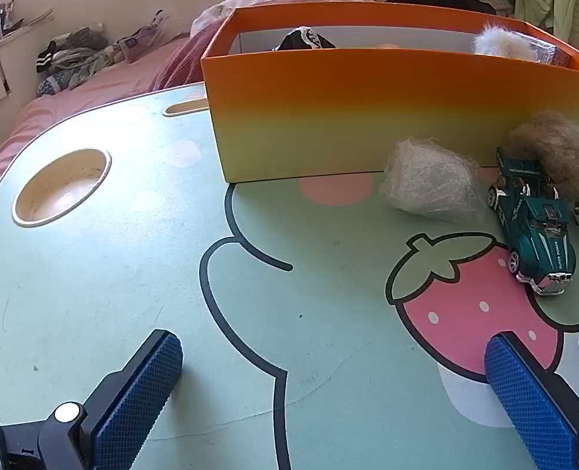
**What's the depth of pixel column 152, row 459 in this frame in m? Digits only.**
0.093

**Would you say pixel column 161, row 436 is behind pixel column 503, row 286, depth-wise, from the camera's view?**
nope

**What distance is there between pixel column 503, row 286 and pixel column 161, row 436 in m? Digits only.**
0.139

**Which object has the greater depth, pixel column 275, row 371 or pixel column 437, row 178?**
pixel column 437, row 178

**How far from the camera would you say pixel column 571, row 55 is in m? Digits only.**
0.174

